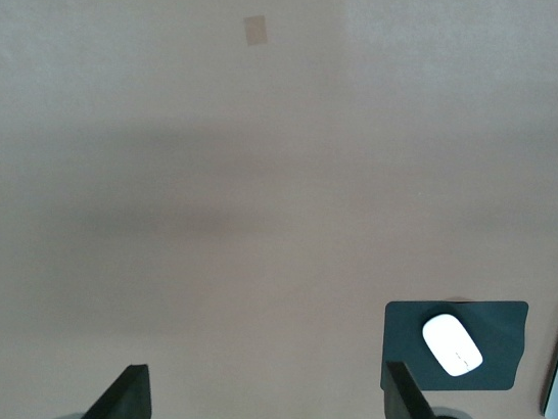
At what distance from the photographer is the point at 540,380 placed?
1.908 ft

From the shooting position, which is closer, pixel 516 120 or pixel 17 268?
pixel 516 120

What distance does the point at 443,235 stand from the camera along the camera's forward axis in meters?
0.52

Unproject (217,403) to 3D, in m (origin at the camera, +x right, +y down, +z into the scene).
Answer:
(-0.099, 0.311, 0.629)

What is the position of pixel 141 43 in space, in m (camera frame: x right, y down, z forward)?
(-0.159, -0.193, 0.469)

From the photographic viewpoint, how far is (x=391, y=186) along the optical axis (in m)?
0.50

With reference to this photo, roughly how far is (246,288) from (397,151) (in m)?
0.28

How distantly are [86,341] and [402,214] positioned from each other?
503 mm

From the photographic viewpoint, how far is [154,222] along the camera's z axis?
0.54m

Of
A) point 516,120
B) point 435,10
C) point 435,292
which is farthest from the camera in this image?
point 435,292

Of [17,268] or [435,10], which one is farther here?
[17,268]

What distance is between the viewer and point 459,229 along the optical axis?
514 millimetres

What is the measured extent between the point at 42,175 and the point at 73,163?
0.05m

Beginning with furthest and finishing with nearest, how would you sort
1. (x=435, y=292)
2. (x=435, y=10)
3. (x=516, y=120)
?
1. (x=435, y=292)
2. (x=516, y=120)
3. (x=435, y=10)

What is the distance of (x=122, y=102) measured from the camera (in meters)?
0.49

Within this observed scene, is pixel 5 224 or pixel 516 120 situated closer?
pixel 516 120

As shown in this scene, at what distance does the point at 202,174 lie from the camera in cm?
51.3

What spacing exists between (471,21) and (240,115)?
0.933 feet

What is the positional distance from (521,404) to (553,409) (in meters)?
0.05

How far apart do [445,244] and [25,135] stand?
1.842ft

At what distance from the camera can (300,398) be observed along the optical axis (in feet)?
2.03

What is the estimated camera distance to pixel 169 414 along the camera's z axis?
0.64 m

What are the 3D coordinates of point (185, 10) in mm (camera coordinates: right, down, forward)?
(-105, -225, 455)
